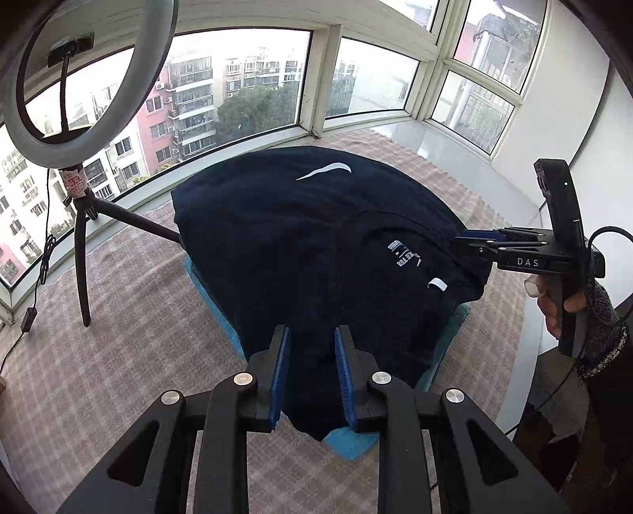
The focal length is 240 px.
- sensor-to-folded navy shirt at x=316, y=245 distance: 16.5 cm
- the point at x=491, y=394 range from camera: 25.7 cm
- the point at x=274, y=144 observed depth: 55.7 cm
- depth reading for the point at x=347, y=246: 17.1 cm
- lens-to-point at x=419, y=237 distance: 19.9 cm
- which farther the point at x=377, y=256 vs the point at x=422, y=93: The point at x=422, y=93
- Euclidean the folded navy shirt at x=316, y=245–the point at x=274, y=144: 50.2 cm
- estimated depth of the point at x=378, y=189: 22.2 cm
